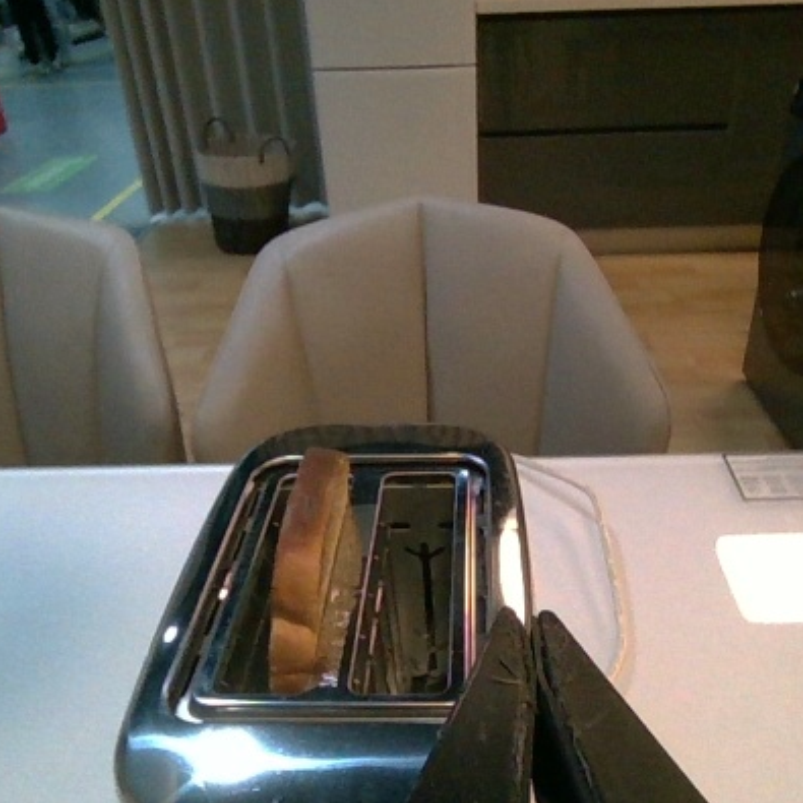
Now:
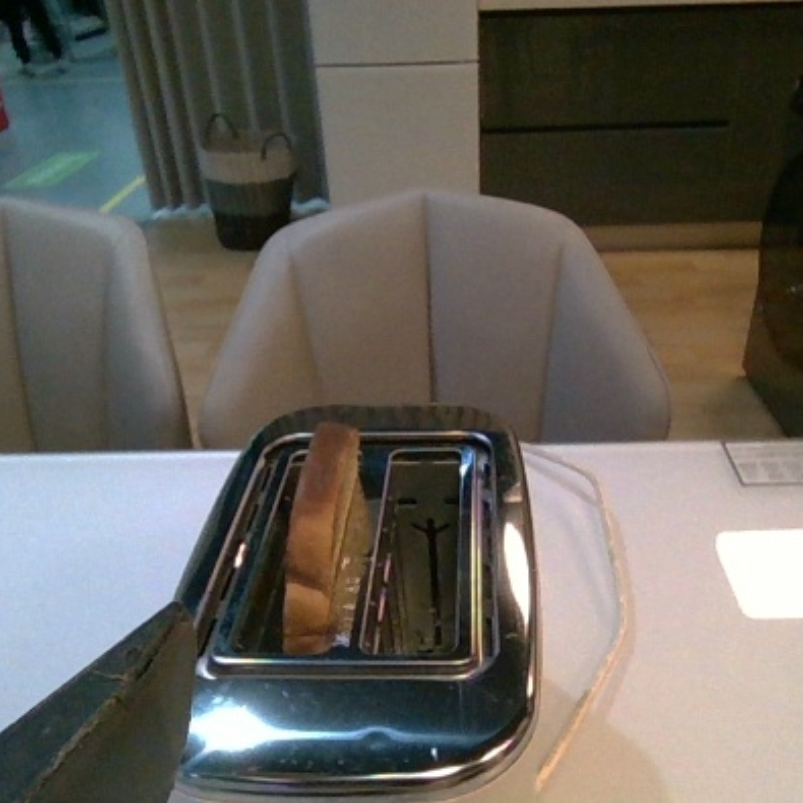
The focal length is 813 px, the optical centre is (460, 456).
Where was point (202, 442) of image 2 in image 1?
[194, 453]
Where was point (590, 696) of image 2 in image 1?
hidden
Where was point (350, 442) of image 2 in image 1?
[340, 469]
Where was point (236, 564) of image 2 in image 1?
[222, 596]
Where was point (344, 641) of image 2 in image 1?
[332, 680]
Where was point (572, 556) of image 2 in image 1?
[570, 573]
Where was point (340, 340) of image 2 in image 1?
[335, 350]
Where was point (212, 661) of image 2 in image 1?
[194, 702]
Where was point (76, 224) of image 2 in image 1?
[67, 234]
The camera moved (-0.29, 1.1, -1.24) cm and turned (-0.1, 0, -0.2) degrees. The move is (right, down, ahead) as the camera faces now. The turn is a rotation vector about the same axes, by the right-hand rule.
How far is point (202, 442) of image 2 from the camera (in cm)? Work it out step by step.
Match in image 1: (194, 453)
Lens distortion: small
Without the rotation = (194, 453) rotated by (0.1, 0, 0.2) degrees = (194, 451)
Shift in y = 451 - 442 = 9 px, too small to triangulate
Estimated depth ≈ 84.2 cm
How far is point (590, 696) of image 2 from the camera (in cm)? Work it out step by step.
Match in image 1: hidden, so can't triangulate
Estimated depth ≈ 52.5 cm
